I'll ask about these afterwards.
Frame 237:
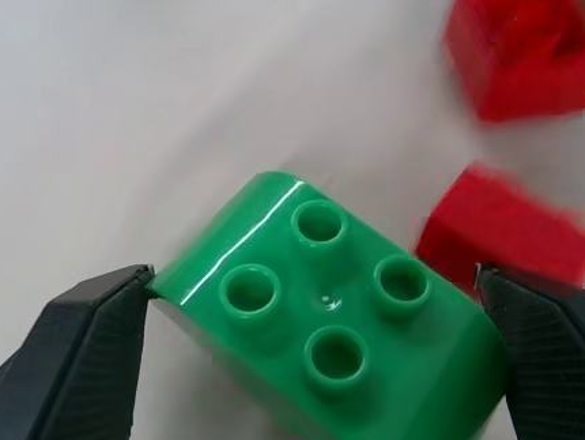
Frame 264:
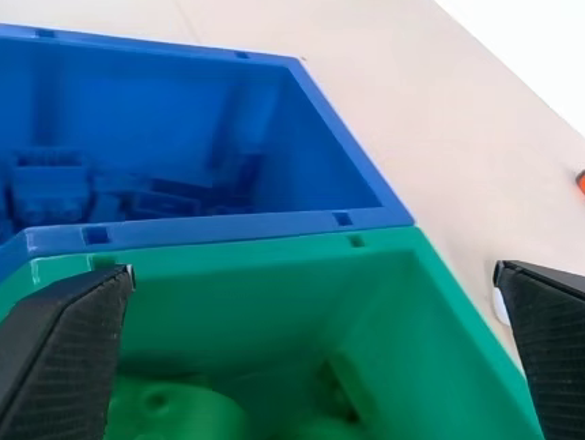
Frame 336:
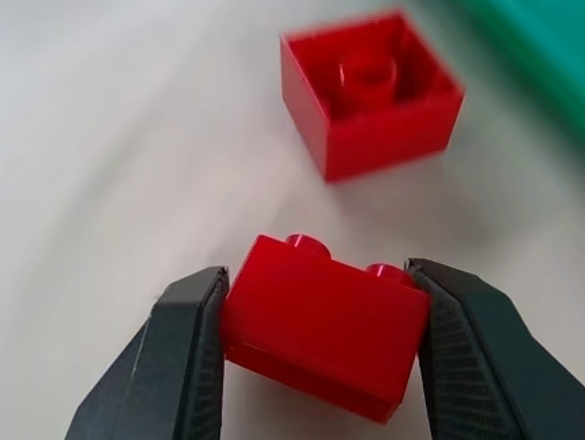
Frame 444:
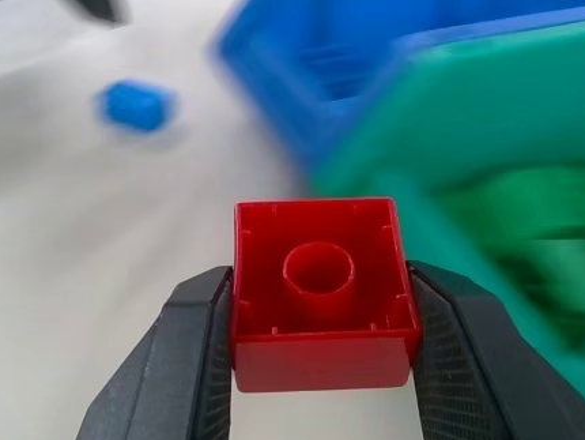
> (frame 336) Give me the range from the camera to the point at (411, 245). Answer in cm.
About 12.8 cm from the camera.
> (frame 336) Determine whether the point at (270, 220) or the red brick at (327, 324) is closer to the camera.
Pretty sure it's the red brick at (327, 324).
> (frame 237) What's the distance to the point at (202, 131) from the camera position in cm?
I'd estimate 15.1 cm.
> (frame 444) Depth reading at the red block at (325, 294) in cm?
Roughly 8.6 cm.
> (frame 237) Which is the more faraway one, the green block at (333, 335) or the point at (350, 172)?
Probably the point at (350, 172).
